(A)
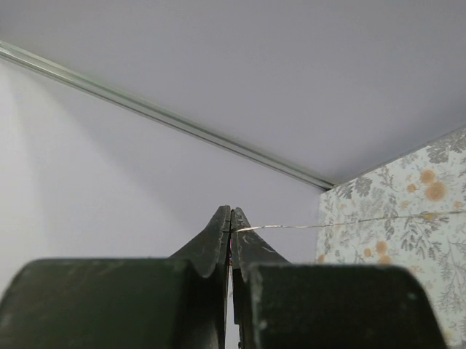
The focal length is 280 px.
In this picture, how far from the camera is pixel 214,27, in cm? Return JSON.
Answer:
{"value_cm": 52.2}
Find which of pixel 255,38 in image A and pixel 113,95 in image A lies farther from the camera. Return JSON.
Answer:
{"value": "pixel 113,95 in image A"}
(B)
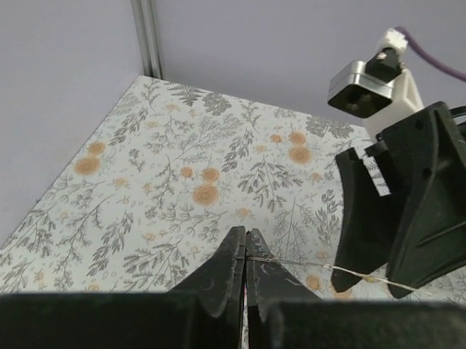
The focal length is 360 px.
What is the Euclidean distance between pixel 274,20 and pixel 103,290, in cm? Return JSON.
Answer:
{"value_cm": 50.7}
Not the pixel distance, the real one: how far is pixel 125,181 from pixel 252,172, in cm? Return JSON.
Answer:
{"value_cm": 20.3}
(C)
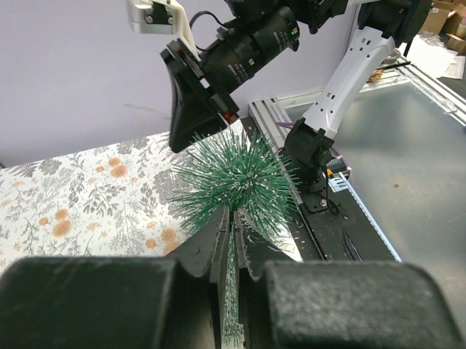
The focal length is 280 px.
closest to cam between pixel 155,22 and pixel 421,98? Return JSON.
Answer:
{"value": "pixel 155,22"}
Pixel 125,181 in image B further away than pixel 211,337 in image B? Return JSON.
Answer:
{"value": true}
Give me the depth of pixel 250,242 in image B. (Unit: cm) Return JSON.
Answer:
{"value_cm": 12.4}
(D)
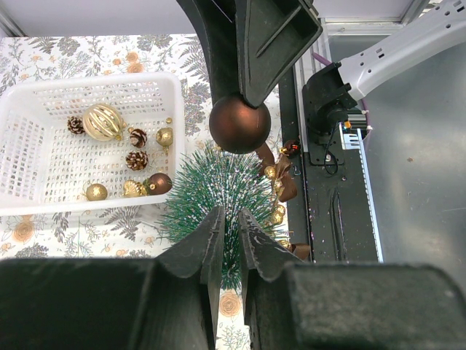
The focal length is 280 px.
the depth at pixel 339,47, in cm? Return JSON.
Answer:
{"value_cm": 70.3}
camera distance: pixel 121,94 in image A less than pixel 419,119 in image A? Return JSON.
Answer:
{"value": false}
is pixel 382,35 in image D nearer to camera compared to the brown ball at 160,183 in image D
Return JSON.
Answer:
{"value": false}
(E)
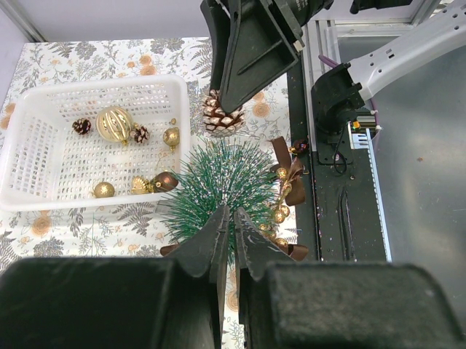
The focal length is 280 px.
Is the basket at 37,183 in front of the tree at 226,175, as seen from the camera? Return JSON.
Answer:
{"value": false}
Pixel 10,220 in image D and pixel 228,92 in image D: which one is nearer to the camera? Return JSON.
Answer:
{"value": "pixel 228,92 in image D"}
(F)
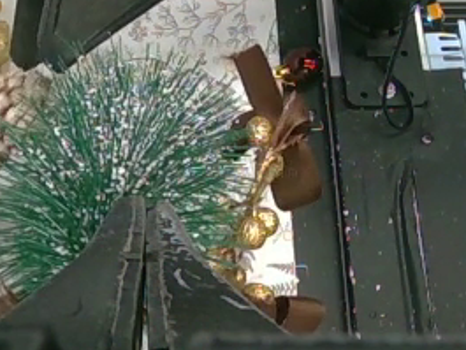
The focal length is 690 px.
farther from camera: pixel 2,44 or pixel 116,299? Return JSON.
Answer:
{"value": "pixel 2,44"}
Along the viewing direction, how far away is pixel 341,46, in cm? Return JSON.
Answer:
{"value_cm": 62.1}
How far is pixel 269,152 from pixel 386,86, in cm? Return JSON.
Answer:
{"value_cm": 32.0}
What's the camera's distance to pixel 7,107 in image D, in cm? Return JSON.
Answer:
{"value_cm": 53.6}
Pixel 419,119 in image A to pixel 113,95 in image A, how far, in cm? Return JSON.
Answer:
{"value_cm": 73.9}
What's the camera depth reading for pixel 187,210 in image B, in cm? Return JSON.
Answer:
{"value_cm": 54.6}
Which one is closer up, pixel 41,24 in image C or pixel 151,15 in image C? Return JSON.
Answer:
{"value": "pixel 151,15 in image C"}
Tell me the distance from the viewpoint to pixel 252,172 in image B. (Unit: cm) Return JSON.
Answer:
{"value_cm": 59.6}
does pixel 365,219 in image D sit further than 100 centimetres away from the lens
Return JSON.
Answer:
{"value": false}
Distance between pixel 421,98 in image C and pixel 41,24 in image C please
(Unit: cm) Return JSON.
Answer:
{"value_cm": 98.0}
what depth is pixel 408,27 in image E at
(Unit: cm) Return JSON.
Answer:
{"value_cm": 71.9}
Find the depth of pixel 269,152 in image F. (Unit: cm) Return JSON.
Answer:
{"value_cm": 32.0}
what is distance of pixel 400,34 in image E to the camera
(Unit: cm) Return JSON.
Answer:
{"value_cm": 71.2}
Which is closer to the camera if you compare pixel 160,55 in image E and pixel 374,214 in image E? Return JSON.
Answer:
{"value": "pixel 374,214 in image E"}
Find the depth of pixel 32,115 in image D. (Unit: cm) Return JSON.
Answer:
{"value_cm": 58.8}
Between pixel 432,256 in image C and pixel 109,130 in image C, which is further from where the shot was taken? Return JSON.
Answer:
{"value": "pixel 109,130 in image C"}
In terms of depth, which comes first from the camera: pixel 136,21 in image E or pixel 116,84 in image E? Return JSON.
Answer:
{"value": "pixel 116,84 in image E"}
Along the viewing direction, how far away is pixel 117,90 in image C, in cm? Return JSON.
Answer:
{"value_cm": 72.1}
